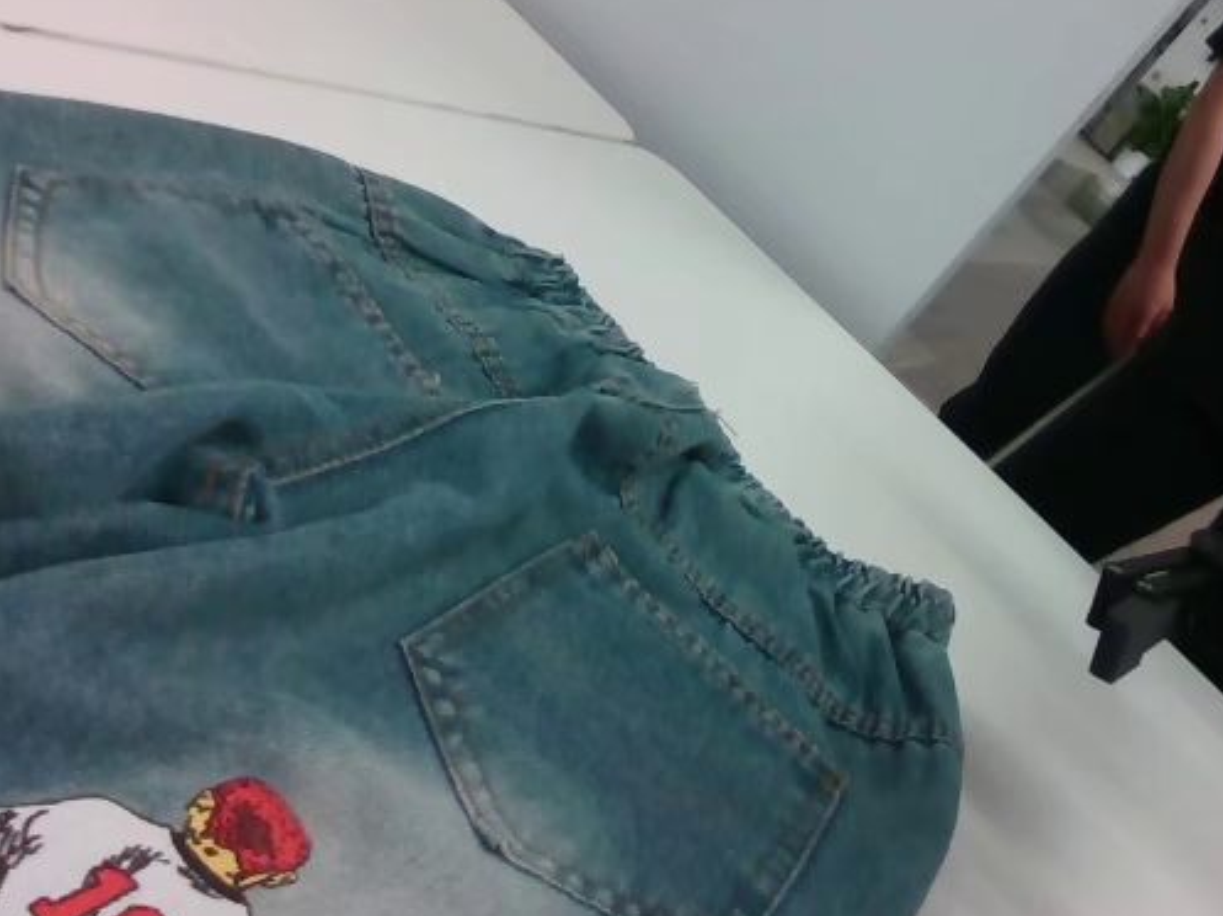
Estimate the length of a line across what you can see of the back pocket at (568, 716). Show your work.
Real span ≈ 11.5 cm
Edge pixels: (455, 609), (773, 910)
Span in pixels = √((773 − 455)² + (910 − 609)²) = 438 px
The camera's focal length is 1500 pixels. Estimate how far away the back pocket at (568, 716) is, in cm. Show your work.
Distance = focal length × real span ÷ span in pixels = 1500 × 11.5 ÷ 438 = 39.4 cm
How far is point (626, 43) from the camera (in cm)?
96.6
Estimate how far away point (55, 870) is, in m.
0.268
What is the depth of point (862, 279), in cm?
94.1
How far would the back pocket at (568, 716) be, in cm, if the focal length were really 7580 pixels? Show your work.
Distance = focal length × real span ÷ span in pixels = 7580 × 11.5 ÷ 438 = 199.0 cm
